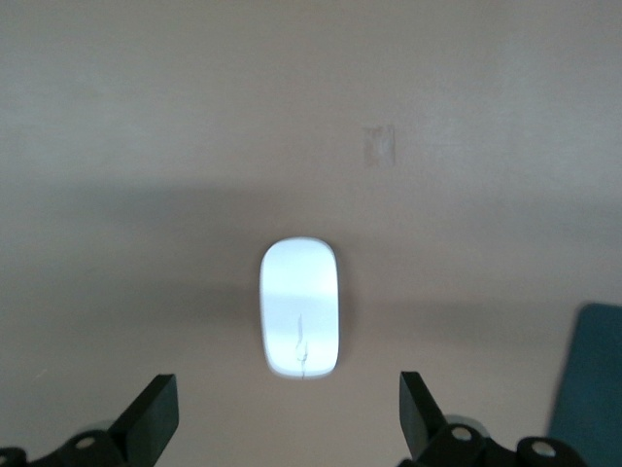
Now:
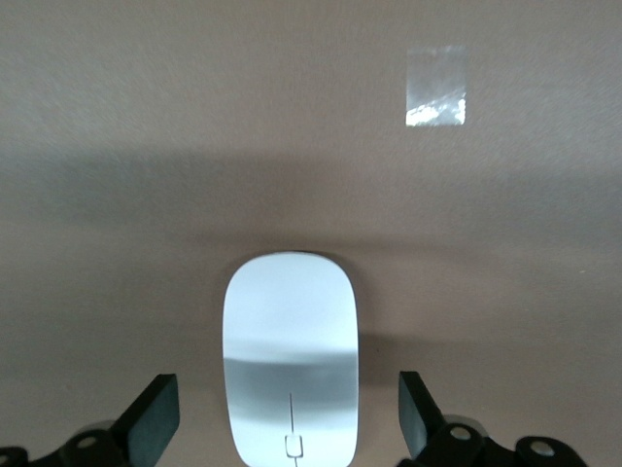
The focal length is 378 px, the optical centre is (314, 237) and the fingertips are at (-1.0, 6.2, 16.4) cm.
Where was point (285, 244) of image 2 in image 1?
[295, 233]
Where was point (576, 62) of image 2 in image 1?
[455, 133]
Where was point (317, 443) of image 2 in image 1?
[314, 351]
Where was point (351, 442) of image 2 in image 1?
[334, 352]
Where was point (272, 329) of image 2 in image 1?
[289, 282]
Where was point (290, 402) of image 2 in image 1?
[299, 325]
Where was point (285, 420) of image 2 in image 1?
[296, 335]
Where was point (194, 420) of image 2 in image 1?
[239, 341]
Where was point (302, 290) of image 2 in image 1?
[306, 259]
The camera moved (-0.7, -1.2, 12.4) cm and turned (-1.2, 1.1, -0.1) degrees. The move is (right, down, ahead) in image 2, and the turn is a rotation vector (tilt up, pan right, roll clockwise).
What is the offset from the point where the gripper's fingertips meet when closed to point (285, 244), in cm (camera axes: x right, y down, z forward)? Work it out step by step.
In image 1: (295, 233)
Lens distortion: small
With the camera's turn undone = (295, 233) rotated by (1.2, -1.1, 0.1) degrees = (288, 225)
Shift in y = 225 - 244 = -19 px
Pixels from centre = 225 - 237 = -12 px
Depth = (focal length * move down - pixels from centre * move ahead) / shift = (378 * (-1.2) - (-12) * 12.4) / (-19) = (-453.6 - (-148.8)) / (-19) = -304.8 / (-19) = 16.0 cm
Right of the camera = (x - centre x) * depth / focal length = (285 - 314) * 16.0 / 378 = -1.2 cm
Down from the camera = (y - centre y) * depth / focal length = (244 - 237) * 16.0 / 378 = 0.3 cm
From the fingertips = (right, down, depth) - fingertips = (-1.2, 0.3, 16.0) - (-1.0, 6.2, 16.4) = (-0.2, -5.9, -0.4) cm
Would the fingertips close on that exact spot? no
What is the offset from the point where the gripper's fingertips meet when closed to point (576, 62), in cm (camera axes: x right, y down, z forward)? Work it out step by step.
In image 1: (455, 133)
Lens distortion: small
With the camera's turn undone = (455, 133) rotated by (1.2, -1.1, 0.1) degrees = (448, 125)
Shift in x = 448 - 576 = -128 px
Pixels from centre = 448 - 314 = 134 px
Depth = (focal length * move right - pixels from centre * move ahead) / shift = (378 * (-0.7) - 134 * 12.4) / (-128) = (-264.6 - 1661.6) / (-128) = -1926.2 / (-128) = 15.0 cm
Right of the camera ≈ 10.6 cm
Down from the camera ≈ -7.0 cm
From the fingertips = (right, down, depth) - fingertips = (10.6, -7.0, 15.0) - (-1.0, 6.2, 16.4) = (11.6, -13.2, -1.4) cm
Would the fingertips close on that exact spot? no
